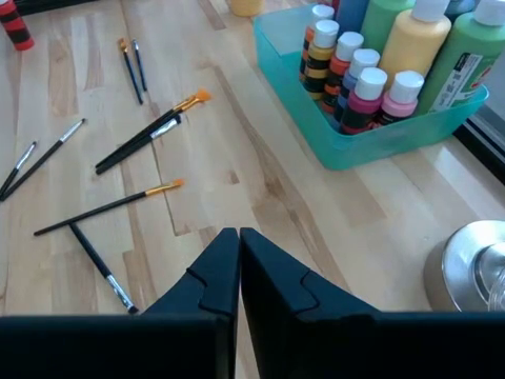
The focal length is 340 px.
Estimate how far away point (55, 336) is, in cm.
3.3
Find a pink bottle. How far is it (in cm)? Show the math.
Position in the image: (400, 98)
Edge pixels: (391, 122), (411, 71)
Size in the image = sqrt((411 - 391)^2 + (122 - 71)^2) = 55 px
Actual size ≈ 5.1 cm
Depth = focal length * actual size / size in the image = 340 * 5.1 / 55 = 31.5 cm
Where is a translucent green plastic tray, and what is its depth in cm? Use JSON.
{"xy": [344, 152], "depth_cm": 36.2}
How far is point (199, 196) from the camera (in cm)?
38.5
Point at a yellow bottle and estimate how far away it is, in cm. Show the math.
Position in the image: (421, 27)
Edge pixels: (391, 31), (436, 53)
Size in the image = sqrt((436 - 391)^2 + (53 - 31)^2) = 50 px
Actual size ≈ 4.7 cm
Depth = focal length * actual size / size in the image = 340 * 4.7 / 50 = 32.0 cm
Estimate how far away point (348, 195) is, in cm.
37.4
